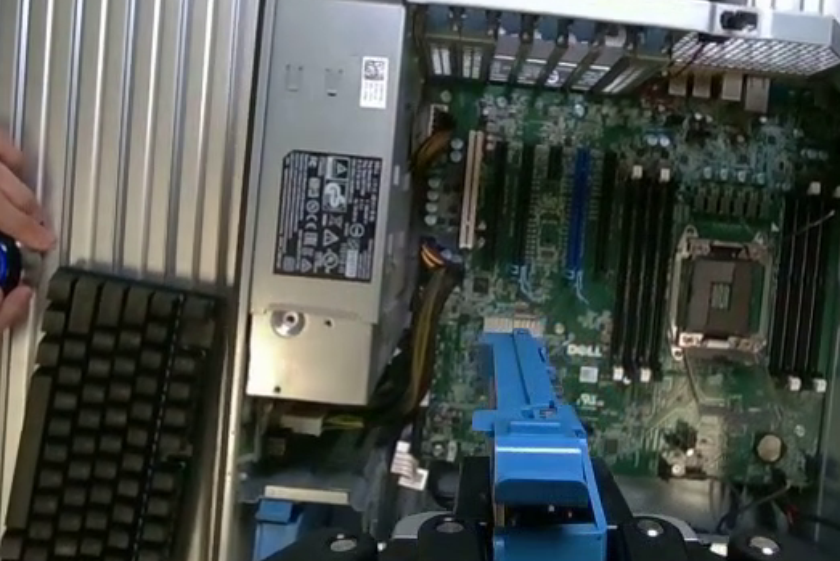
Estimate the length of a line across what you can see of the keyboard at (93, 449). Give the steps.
True size: about 12.0 cm
Edges: (23, 436), (187, 468)
Size in the image = sqrt((187 - 23)^2 + (468 - 436)^2) = 167 px
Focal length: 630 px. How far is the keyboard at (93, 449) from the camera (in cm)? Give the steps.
Depth = focal length * true size / size in the image = 630 * 12.0 / 167 = 45.3 cm
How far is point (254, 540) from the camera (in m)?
0.34
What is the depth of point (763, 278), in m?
0.49
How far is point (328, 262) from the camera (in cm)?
32.6
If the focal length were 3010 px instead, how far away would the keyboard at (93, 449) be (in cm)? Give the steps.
Depth = focal length * true size / size in the image = 3010 * 12.0 / 167 = 216.3 cm
